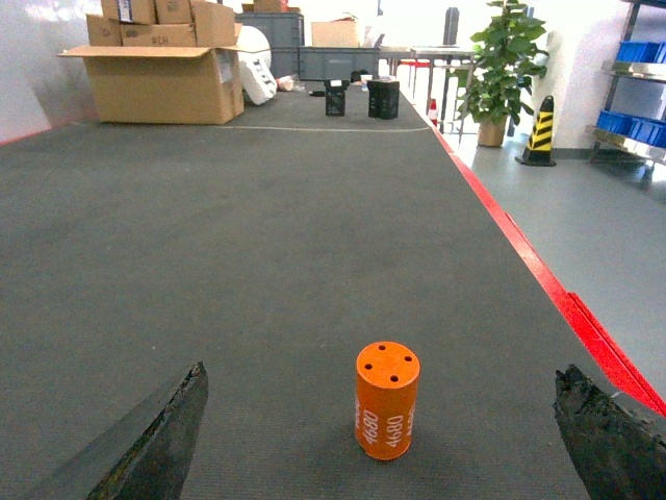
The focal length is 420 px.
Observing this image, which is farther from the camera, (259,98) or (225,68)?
(259,98)

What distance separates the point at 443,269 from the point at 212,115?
114.6 centimetres

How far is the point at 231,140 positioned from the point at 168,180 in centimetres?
38.1

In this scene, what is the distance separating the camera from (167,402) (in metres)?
0.083

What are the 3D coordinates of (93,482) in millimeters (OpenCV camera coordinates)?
(-37, 34, 63)

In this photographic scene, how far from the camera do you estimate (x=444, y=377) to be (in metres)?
0.379

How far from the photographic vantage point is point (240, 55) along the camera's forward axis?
1.725 meters

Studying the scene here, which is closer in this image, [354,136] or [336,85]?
[354,136]

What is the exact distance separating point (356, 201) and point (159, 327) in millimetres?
460

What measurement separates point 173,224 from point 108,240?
0.327 feet

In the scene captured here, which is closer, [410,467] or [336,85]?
[410,467]

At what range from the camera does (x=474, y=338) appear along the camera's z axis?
43.0 centimetres

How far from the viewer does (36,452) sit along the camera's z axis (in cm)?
30.9

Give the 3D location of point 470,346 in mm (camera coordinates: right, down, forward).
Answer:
(133, 88, 418)

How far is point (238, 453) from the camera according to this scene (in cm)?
30.9

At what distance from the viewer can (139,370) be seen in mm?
387

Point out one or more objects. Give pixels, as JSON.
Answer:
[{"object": "plant", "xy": [505, 57]}, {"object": "box", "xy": [167, 83]}, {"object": "shelf", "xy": [630, 141]}, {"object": "crates", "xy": [637, 52]}]

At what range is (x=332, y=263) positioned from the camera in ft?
1.889
